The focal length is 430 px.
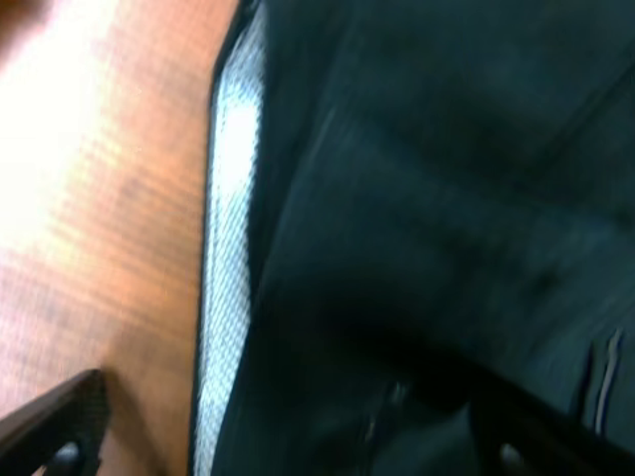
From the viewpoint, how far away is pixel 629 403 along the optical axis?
0.142m

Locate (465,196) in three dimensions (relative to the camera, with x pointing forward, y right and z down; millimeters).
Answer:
(117, 39, -11)

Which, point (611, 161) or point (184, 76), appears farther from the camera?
point (611, 161)

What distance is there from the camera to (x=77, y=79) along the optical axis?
0.091 meters

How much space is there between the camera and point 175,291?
10.0cm

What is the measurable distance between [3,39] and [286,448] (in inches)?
4.61

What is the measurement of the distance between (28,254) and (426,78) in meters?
0.103

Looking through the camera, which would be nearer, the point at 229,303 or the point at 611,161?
the point at 229,303

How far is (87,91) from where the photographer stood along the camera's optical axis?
9.2 cm

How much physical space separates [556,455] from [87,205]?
0.331 feet

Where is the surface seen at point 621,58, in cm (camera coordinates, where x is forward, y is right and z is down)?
(12.5, 8.5, -5.0)

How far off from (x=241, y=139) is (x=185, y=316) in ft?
0.145

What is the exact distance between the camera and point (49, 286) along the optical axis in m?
0.093

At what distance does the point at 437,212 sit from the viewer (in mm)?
115

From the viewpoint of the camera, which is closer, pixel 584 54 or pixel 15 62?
pixel 15 62

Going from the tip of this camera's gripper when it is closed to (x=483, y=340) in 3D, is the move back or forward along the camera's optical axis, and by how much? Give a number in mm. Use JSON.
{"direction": "forward", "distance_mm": 30}

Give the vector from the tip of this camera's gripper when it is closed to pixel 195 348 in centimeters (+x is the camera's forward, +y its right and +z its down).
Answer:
(0.8, -2.3, -0.7)

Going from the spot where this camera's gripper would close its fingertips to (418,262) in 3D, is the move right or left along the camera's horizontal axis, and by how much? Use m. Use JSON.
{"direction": "right", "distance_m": 0.033}

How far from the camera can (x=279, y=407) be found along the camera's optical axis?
111mm

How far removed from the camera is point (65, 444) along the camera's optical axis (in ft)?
0.247

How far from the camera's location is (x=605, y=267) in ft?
0.437

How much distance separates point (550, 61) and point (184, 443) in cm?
13.8

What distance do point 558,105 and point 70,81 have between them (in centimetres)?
12.5

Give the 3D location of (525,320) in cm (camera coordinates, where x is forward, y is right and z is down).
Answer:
(12.8, 6.1, 2.4)

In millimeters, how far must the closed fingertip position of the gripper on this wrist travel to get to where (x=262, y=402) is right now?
18
